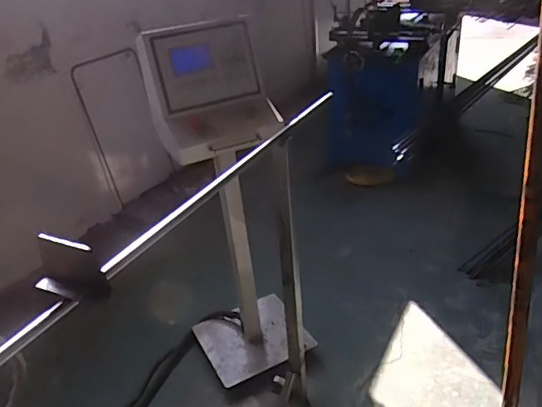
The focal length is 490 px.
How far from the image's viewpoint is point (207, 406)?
170.2 centimetres

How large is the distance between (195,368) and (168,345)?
19.6cm

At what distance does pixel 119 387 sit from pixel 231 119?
1119 mm

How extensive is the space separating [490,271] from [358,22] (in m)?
1.516

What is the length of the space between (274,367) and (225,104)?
0.986 m

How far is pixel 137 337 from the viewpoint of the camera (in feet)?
6.410

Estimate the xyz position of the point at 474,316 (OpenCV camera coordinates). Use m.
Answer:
(0.856, 0.477, 2.065)

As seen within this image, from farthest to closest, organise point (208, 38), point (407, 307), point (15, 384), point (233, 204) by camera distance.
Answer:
point (407, 307)
point (233, 204)
point (208, 38)
point (15, 384)

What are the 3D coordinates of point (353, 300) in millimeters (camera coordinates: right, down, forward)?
(373, 440, 2231)

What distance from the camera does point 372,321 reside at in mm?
2091

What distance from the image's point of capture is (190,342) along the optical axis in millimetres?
2002

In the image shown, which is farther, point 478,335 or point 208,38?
point 478,335

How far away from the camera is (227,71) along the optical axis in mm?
1513

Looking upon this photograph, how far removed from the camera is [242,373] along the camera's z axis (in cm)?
180.2

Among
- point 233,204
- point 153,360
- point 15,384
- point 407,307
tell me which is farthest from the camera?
point 407,307

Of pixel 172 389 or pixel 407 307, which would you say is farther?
pixel 407 307

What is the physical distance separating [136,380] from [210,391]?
345 mm

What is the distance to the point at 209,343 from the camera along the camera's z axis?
1931 mm

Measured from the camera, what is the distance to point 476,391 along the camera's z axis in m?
1.721

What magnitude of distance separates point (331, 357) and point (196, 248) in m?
0.711

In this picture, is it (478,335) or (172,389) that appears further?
(478,335)

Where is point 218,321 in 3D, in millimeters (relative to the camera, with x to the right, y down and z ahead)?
(-221, 500, 2074)

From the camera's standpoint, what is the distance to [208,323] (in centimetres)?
206.8
